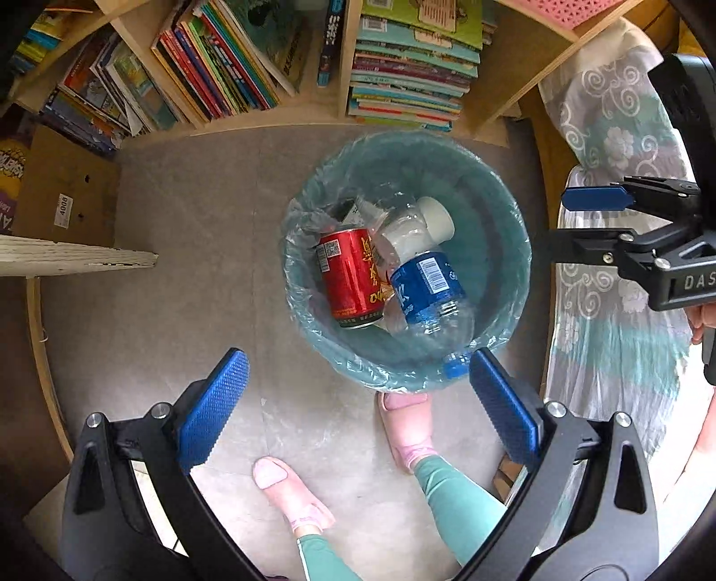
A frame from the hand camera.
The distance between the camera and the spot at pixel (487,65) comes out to 14.3 inches.
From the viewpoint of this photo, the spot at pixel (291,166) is 18.5 inches away.
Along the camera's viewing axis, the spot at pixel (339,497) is 19.4 inches out.
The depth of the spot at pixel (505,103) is 14.4 inches.
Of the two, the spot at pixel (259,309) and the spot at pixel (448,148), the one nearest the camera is the spot at pixel (448,148).
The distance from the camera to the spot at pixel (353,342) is 10.9 inches.
